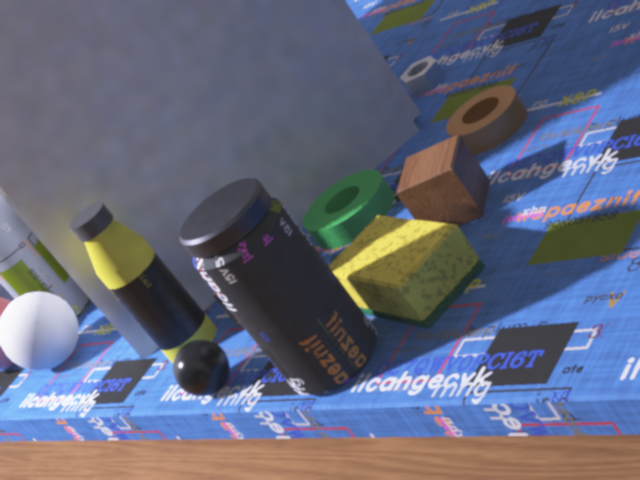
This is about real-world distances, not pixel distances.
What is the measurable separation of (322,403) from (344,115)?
29.7 centimetres

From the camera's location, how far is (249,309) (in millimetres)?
814

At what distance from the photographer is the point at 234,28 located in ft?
3.321

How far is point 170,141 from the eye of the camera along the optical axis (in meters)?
1.016

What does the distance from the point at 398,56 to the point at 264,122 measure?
0.254 meters

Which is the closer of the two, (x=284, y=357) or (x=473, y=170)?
(x=284, y=357)

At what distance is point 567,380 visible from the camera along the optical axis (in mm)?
716

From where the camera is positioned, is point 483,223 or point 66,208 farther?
point 66,208

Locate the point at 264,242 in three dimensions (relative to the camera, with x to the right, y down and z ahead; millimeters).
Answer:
(-33, 1, 796)

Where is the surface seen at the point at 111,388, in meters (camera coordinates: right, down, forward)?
(-0.163, 0.116, 1.045)

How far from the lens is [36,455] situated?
2.592 metres

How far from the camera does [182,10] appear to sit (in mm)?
995

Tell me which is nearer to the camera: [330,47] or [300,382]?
[300,382]

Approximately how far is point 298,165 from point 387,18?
34.9 cm

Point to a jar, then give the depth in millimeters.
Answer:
(278,287), 806 millimeters

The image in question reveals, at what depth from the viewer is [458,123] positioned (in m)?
1.006

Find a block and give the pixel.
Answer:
[444,184]

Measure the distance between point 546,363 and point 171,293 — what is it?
34.2cm

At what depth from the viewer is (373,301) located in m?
0.870
